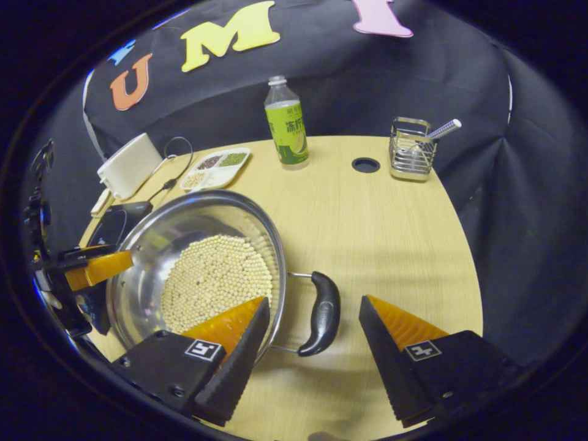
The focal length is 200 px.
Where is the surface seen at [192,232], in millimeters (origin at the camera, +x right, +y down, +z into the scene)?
(-158, 20, 277)

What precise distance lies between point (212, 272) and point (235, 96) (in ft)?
1.901

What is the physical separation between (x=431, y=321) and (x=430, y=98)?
620mm

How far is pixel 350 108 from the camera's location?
0.474 meters

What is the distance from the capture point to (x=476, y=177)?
19.97 inches

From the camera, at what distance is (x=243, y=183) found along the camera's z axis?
0.384 metres

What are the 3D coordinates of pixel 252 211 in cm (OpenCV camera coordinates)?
(-4.7, -1.2, 21.8)

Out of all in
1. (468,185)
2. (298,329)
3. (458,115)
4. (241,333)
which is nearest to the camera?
(241,333)

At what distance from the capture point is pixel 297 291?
21.4cm

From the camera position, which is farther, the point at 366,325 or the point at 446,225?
the point at 446,225

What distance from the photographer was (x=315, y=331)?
0.131 m

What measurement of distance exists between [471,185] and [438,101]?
43.0cm

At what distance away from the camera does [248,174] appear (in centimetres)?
40.3

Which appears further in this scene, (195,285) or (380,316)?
(195,285)

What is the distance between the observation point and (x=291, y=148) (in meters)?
0.341

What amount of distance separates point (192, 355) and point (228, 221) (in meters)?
0.220

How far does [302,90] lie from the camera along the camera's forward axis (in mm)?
454

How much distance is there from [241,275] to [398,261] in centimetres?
19.5

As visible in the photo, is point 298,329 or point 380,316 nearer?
point 380,316

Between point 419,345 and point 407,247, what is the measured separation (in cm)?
18.7

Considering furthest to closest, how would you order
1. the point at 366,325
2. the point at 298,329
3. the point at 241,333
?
the point at 298,329
the point at 366,325
the point at 241,333

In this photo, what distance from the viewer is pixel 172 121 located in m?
0.555

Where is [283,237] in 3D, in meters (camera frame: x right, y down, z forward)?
(-0.014, 0.027, 0.271)
